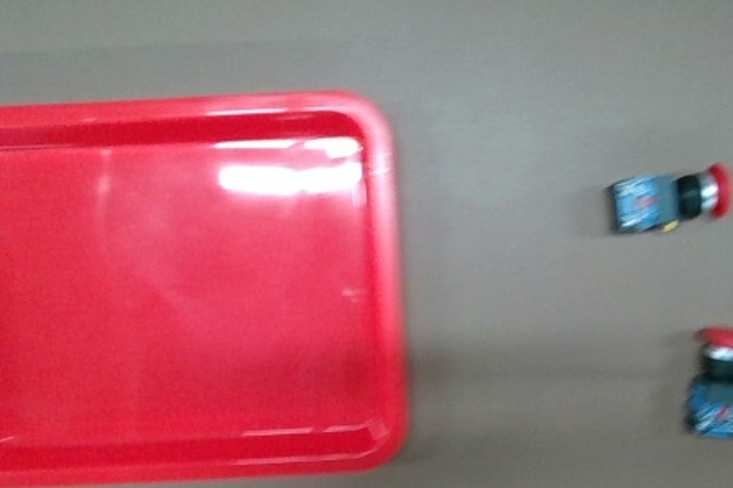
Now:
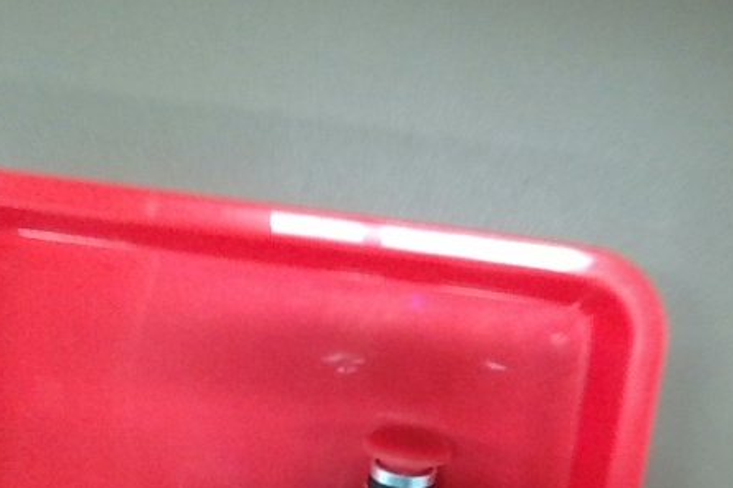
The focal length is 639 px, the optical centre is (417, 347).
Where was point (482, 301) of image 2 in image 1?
[282, 145]
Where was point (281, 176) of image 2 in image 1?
[139, 88]
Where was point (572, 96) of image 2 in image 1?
[311, 0]
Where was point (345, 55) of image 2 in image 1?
[162, 0]
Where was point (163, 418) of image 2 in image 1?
[98, 259]
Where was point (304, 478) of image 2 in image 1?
[196, 282]
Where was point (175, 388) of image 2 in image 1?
[101, 239]
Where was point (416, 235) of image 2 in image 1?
[222, 104]
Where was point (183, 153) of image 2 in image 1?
[73, 84]
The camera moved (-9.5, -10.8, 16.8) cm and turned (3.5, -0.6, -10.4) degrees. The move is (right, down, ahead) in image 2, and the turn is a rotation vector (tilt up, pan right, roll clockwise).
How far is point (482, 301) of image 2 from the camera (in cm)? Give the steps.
Match in image 1: (282, 145)
Lens distortion: small
Without the rotation = (282, 145) rotated by (-3.5, 0.6, 10.4) degrees = (326, 167)
Disparity in x = 326 - 482 = -156 px
Pixels from centre = 326 - 417 = -91 px
Depth = (focal length * move right - pixels from centre * move ahead) / disparity = (639 * (-9.5) - (-91) * 16.8) / (-156) = (-6070.5 - (-1528.8)) / (-156) = -4541.7 / (-156) = 29.1 cm
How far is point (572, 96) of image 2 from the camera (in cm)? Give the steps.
Match in image 1: (311, 0)
Lens distortion: small
Without the rotation = (311, 0) rotated by (-3.5, 0.6, 10.4) degrees = (380, 37)
Disparity in x = 380 - 572 = -192 px
Pixels from centre = 380 - 417 = -37 px
Depth = (focal length * move right - pixels from centre * move ahead) / disparity = (639 * (-9.5) - (-37) * 16.8) / (-192) = (-6070.5 - (-621.6)) / (-192) = -5448.9 / (-192) = 28.4 cm
